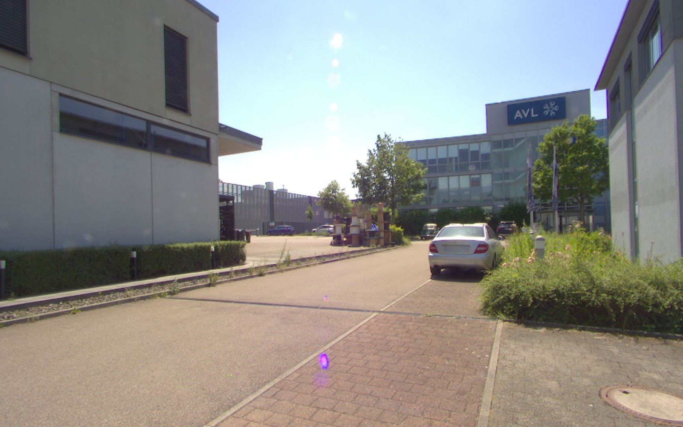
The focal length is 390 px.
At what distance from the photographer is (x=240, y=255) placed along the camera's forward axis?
14.0 m

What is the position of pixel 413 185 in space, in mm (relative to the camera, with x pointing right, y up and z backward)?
(7046, 2665, -39238)

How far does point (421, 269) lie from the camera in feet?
43.2

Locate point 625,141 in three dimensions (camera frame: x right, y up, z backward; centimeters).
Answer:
(1325, 321, -1905)

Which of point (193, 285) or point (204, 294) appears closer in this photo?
point (204, 294)

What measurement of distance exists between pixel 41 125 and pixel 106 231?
2941mm

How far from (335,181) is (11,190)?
42.0 m

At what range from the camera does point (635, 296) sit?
5.48 meters

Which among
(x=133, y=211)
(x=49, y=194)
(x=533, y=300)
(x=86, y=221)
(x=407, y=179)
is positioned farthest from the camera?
(x=407, y=179)

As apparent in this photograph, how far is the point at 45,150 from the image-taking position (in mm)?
9276

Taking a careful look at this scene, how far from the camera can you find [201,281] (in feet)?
34.2

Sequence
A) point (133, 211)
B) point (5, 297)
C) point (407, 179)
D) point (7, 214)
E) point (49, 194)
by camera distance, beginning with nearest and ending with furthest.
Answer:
point (5, 297) → point (7, 214) → point (49, 194) → point (133, 211) → point (407, 179)

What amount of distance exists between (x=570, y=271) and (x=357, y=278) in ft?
19.5

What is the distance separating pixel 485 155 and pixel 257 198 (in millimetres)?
43012

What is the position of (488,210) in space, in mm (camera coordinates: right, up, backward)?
(16904, 316, -46062)

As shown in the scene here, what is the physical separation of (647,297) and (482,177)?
43158 millimetres

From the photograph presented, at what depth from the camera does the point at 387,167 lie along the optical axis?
1525 inches

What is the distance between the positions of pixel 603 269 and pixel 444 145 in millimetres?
43089

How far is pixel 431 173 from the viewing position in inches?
1975

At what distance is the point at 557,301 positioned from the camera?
5.77 metres

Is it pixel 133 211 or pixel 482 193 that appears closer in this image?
pixel 133 211

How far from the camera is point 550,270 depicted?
6586mm
